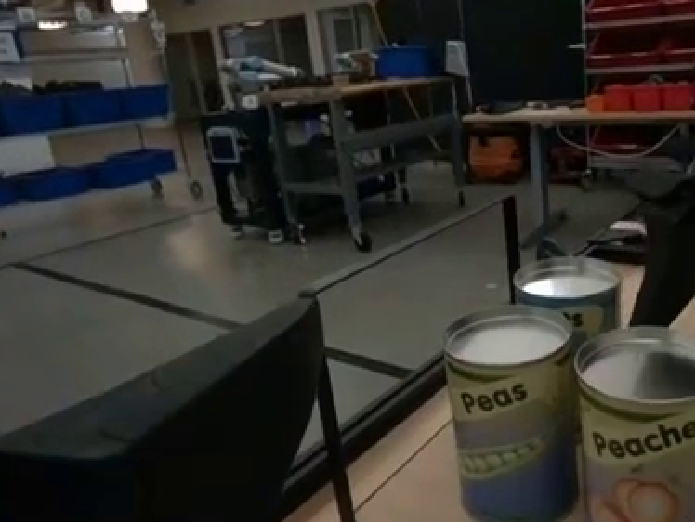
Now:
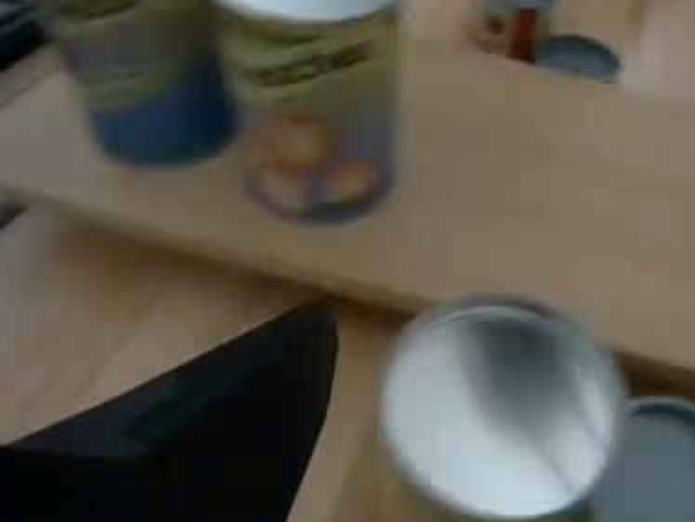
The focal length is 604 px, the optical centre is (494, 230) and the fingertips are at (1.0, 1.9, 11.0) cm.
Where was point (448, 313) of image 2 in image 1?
out of view
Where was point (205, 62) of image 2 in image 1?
[564, 441]
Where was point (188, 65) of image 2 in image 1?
[550, 445]
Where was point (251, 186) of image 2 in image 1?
out of view
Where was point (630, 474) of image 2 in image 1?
out of view
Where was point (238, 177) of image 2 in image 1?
out of view
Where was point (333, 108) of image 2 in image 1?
[675, 475]
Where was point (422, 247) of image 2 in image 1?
out of view
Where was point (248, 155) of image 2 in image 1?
[591, 519]
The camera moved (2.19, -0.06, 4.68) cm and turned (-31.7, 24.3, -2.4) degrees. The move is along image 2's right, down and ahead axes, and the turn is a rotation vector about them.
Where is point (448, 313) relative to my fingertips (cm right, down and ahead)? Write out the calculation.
In image 1: out of view, so can't triangulate
Depth by eye ~ 18.7 cm
Right of the camera = (x - centre x) * depth / focal length = (448 - 494) * 18.7 / 604 = -1.4 cm
Down from the camera = (y - centre y) * depth / focal length = (313 - 230) * 18.7 / 604 = 2.6 cm
Offset = (right, down, depth) - fingertips = (-1.4, 2.6, 18.7) - (1.0, 1.9, 11.0) = (-2.4, 0.7, 7.7) cm
Would closing now pinch that exact spot? no
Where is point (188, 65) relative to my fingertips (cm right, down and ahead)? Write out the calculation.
In image 1: (550, 445)
Lens distortion: small
With the camera's turn undone = (550, 445) rotated by (31.7, -24.3, 2.4) degrees = (280, 94)
Parallax in x = 280 - 188 = 92 px
Pixels from centre = 280 - 494 = -214 px
Depth = (focal length * move right - pixels from centre * move ahead) / parallax = (604 * 2.19 - (-214) * 4.68) / 92 = (1322.76 - (-1001.52)) / 92 = 2324.28 / 92 = 25.3 cm
Right of the camera = (x - centre x) * depth / focal length = (188 - 494) * 25.3 / 604 = -12.8 cm
Down from the camera = (y - centre y) * depth / focal length = (65 - 230) * 25.3 / 604 = -6.9 cm
Offset = (right, down, depth) - fingertips = (-12.8, -6.9, 25.3) - (1.0, 1.9, 11.0) = (-13.8, -8.8, 14.3) cm
Would closing now pinch that exact spot? no
